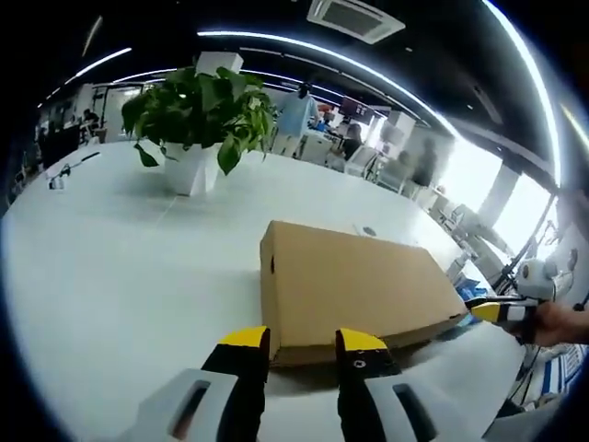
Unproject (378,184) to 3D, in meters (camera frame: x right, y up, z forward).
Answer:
(1.282, 0.950, 3.043)

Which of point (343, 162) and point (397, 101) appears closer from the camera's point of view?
point (343, 162)

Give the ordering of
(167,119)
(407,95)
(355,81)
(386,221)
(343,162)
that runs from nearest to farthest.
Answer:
(167,119) → (386,221) → (343,162) → (407,95) → (355,81)

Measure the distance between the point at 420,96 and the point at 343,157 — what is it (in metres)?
2.934

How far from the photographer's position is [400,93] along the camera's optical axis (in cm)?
327.4

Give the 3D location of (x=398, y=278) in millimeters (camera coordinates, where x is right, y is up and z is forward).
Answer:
(112, -45, 206)

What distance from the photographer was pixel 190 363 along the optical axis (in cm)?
14.8

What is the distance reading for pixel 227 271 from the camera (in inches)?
10.50

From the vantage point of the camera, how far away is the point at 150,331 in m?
0.152

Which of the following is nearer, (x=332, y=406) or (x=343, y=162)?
(x=332, y=406)

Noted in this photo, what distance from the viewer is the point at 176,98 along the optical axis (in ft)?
0.683

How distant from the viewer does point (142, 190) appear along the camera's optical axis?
34.4 cm

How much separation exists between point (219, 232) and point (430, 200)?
15.227 feet

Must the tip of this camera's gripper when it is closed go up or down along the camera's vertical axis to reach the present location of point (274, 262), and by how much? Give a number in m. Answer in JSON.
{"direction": "up", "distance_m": 0.030}

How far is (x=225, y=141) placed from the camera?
27.4 cm

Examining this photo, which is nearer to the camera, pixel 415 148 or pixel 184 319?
pixel 184 319

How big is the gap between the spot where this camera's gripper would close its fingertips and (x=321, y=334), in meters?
0.026

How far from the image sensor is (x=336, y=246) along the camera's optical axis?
0.693 ft

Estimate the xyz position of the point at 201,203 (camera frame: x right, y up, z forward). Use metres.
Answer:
(-0.222, 0.079, 0.375)

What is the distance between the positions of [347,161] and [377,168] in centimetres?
98.4

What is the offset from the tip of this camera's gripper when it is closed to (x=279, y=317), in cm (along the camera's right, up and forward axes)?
(-1.5, -0.6, 1.1)

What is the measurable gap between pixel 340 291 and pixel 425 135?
622.7 centimetres

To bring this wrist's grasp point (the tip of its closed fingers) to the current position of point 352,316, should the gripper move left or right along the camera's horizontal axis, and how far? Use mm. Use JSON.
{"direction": "right", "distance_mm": 43}

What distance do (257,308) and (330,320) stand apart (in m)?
0.128

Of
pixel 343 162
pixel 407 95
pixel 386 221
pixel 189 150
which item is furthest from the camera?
pixel 407 95

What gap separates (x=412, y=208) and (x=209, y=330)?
1.073 metres

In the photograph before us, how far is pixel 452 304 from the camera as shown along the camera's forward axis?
0.685ft
